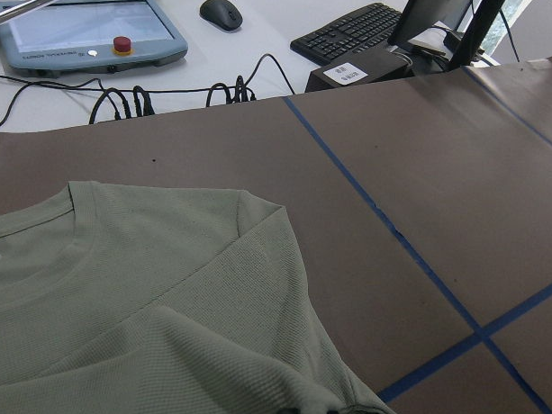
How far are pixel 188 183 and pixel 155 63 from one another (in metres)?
0.410

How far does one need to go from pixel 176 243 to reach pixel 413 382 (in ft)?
0.803

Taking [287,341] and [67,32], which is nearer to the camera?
[287,341]

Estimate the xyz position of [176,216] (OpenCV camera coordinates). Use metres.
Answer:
(-0.099, 0.010, 0.421)

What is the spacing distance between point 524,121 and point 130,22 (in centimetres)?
74.0

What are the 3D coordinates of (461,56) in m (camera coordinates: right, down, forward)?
(0.368, -0.299, 0.827)

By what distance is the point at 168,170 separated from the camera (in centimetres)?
46.3

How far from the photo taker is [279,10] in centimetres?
105.4

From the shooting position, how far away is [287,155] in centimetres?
52.2

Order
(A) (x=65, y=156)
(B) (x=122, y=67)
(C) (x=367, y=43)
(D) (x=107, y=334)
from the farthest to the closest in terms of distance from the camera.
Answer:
(C) (x=367, y=43)
(B) (x=122, y=67)
(A) (x=65, y=156)
(D) (x=107, y=334)

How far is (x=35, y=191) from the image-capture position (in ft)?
1.338

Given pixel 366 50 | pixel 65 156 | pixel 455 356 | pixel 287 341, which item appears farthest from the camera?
pixel 366 50

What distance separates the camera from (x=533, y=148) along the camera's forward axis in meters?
0.656

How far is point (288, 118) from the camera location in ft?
1.891

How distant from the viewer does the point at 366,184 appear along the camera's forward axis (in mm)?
515

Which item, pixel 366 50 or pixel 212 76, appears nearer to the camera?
pixel 212 76

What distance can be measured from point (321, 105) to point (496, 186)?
0.879 ft

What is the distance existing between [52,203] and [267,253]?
211mm

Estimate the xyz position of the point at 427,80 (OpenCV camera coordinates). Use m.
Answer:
(0.267, -0.224, 0.738)

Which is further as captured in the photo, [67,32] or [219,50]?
[219,50]

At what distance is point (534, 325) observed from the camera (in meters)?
0.421

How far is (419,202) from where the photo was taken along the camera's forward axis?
1.686 feet

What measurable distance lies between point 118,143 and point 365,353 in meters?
0.343
